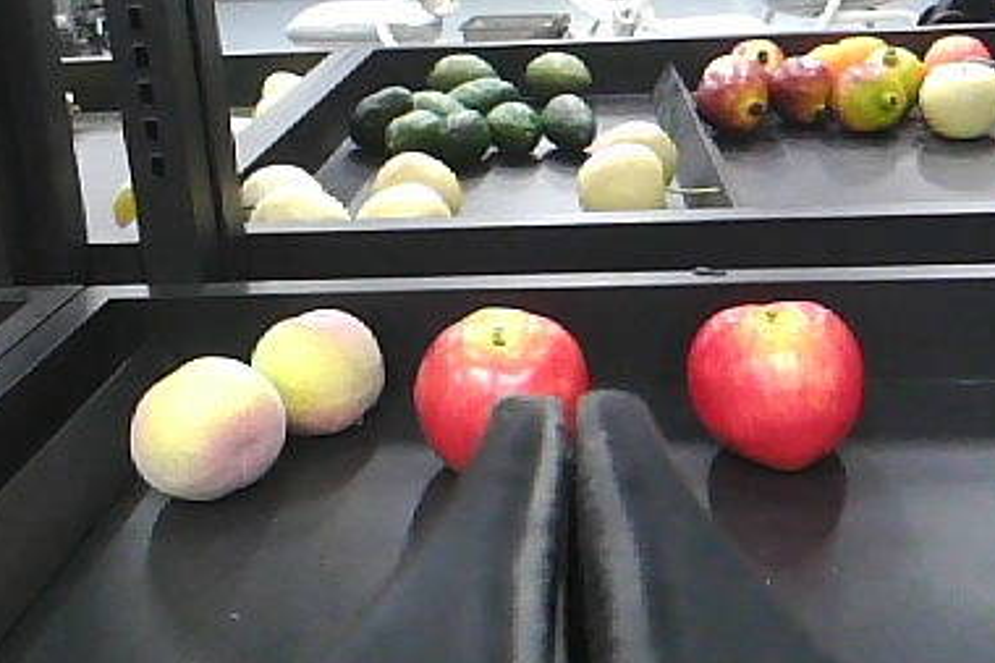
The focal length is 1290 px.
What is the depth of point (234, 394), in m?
0.711
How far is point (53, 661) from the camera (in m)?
0.600
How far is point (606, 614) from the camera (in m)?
0.087
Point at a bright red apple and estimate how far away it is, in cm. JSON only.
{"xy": [799, 87], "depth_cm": 139.9}
